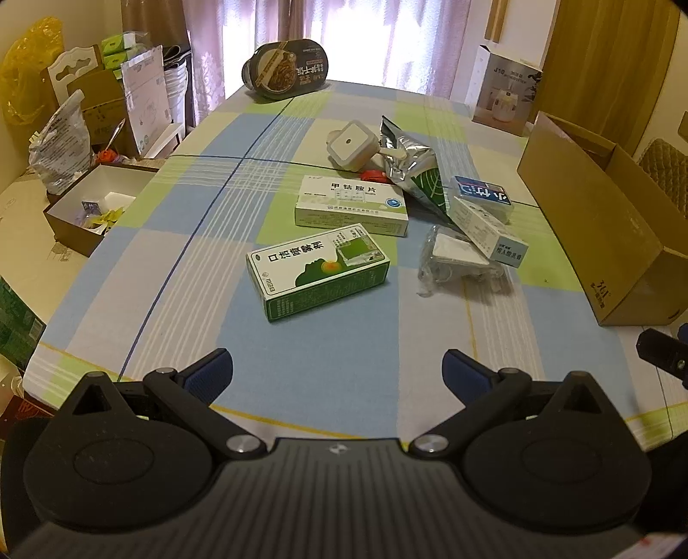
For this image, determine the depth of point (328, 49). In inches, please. Approximately 50.5 inches.
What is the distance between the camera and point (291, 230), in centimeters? It's 34.1 centimeters away.
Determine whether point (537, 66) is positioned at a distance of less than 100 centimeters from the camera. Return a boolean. True
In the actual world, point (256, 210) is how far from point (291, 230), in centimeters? approx 5.3 centimeters
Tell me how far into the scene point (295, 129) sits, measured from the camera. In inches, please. Point (295, 129) sits about 20.1 inches away.
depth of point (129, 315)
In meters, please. I'd say 0.248 meters.
